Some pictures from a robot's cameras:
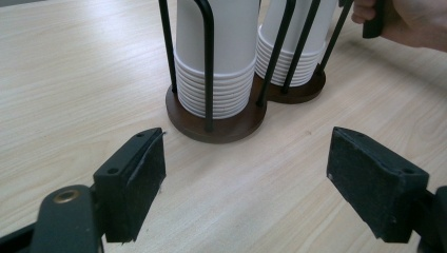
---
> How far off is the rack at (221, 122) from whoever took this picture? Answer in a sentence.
Looking through the camera, the rack at (221, 122) is about 22.2 cm away.
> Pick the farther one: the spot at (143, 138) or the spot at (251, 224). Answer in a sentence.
In terms of distance to the camera, between the spot at (143, 138) and the spot at (251, 224) the larger belongs to the spot at (251, 224).
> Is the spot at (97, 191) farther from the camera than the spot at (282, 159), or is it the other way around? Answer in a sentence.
Of the two, the spot at (97, 191) and the spot at (282, 159), the farther is the spot at (282, 159).
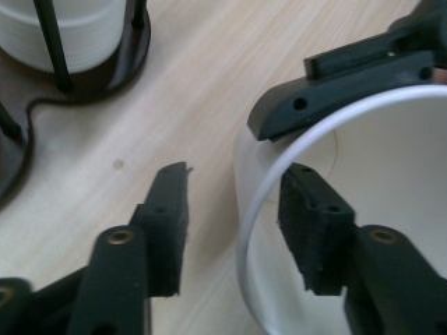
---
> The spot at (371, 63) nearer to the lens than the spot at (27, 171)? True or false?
true
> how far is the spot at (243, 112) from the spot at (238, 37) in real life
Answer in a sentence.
The Euclidean distance from the spot at (238, 37) to the spot at (243, 112) measures 6.2 cm.
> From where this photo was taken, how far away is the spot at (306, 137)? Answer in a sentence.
From the viewpoint of this photo, the spot at (306, 137) is 7.3 cm away.
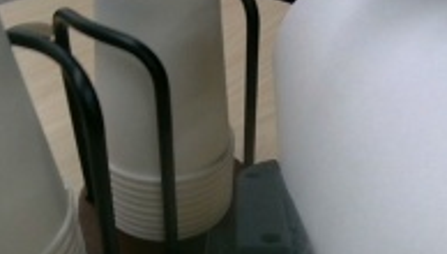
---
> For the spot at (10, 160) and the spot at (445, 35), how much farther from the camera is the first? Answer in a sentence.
Depth-wise, the spot at (10, 160) exceeds the spot at (445, 35) by 7.9 cm.
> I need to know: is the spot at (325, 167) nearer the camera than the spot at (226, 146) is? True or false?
true
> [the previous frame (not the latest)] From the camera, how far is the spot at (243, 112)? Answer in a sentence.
The spot at (243, 112) appears at a camera distance of 22.4 cm.
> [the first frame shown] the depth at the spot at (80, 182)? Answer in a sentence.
The spot at (80, 182) is at a depth of 18.5 cm.
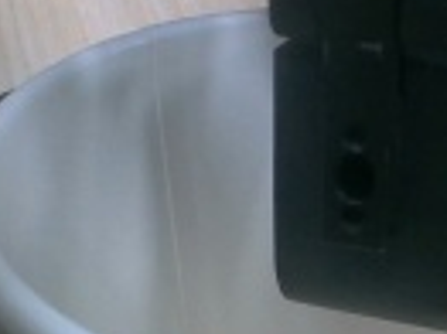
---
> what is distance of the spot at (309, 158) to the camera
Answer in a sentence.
Along the camera's viewing axis, the spot at (309, 158) is 7.4 cm out.
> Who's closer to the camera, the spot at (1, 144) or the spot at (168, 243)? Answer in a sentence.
Of the spot at (1, 144) and the spot at (168, 243), nearest the camera position is the spot at (1, 144).
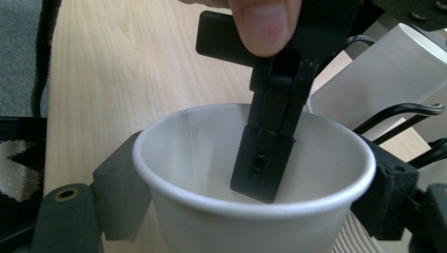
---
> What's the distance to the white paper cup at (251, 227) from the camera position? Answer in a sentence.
From where the picture was taken, the white paper cup at (251, 227) is about 4.7 cm away.
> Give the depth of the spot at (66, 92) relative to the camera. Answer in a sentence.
The camera is separated from the spot at (66, 92) by 19.7 cm.
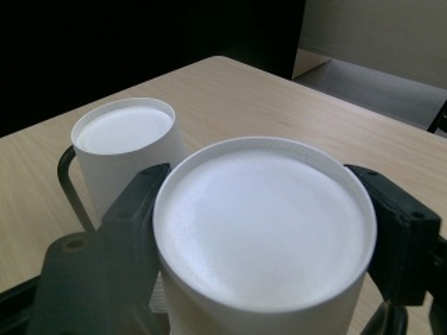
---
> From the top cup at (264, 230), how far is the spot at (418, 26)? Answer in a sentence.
The segment joining the top cup at (264, 230) and the spot at (418, 26) has a length of 153.0 cm.
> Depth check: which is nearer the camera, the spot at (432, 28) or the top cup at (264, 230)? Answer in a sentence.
Between the spot at (432, 28) and the top cup at (264, 230), the lens is nearest to the top cup at (264, 230).
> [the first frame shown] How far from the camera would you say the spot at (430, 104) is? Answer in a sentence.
From the lens, the spot at (430, 104) is about 28.4 cm away.
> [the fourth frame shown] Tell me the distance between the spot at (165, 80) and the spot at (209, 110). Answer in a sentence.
The straight-line distance between the spot at (165, 80) and the spot at (209, 110) is 0.7 cm.
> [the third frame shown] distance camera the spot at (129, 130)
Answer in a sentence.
The distance from the camera to the spot at (129, 130) comes out to 23.2 cm.
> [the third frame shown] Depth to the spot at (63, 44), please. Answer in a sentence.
From where the picture was taken, the spot at (63, 44) is about 22.6 cm away.
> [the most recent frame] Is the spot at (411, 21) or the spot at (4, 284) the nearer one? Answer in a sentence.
In the depth comparison of the spot at (411, 21) and the spot at (4, 284), the closer one is the spot at (4, 284).
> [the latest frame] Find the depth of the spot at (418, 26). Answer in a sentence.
The distance from the camera to the spot at (418, 26) is 123.6 cm.
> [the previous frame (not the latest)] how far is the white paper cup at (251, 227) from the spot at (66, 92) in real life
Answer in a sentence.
Measured point to point, the spot at (66, 92) and the white paper cup at (251, 227) are 21.1 cm apart.
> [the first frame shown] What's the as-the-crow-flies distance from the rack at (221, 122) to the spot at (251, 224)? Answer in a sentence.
Going straight from the rack at (221, 122) to the spot at (251, 224) covers 9.5 cm.
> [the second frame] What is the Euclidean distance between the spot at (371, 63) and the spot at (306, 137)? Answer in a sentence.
The distance of the spot at (371, 63) from the spot at (306, 137) is about 2.2 cm.
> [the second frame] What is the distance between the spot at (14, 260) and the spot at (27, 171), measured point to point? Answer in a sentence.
The actual distance between the spot at (14, 260) and the spot at (27, 171) is close to 4.8 cm.
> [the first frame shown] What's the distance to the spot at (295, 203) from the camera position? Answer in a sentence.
The estimated depth of the spot at (295, 203) from the camera is 18.8 cm.
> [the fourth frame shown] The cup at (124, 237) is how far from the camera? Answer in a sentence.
The scene depth at the cup at (124, 237) is 9.5 cm.
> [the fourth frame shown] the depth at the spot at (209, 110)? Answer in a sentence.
The spot at (209, 110) lies at roughly 9.7 cm from the camera.
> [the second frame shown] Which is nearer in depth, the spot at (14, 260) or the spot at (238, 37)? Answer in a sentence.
Of the spot at (14, 260) and the spot at (238, 37), the one in front from the camera's view is the spot at (14, 260).
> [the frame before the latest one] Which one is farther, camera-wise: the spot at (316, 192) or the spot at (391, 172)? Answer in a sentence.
Seen from the camera, of the spot at (316, 192) and the spot at (391, 172) the further one is the spot at (316, 192).
